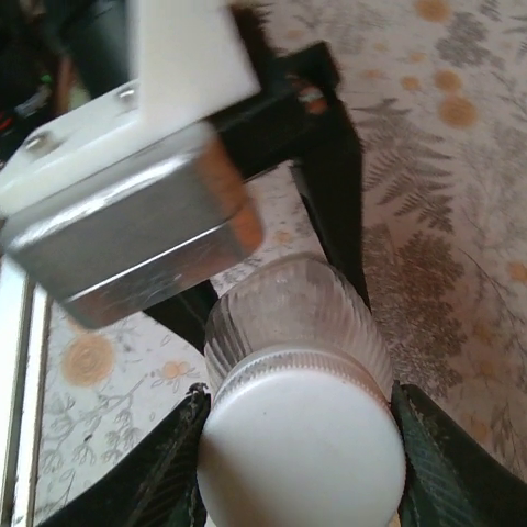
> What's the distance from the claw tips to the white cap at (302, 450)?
Roughly 0.6 in.
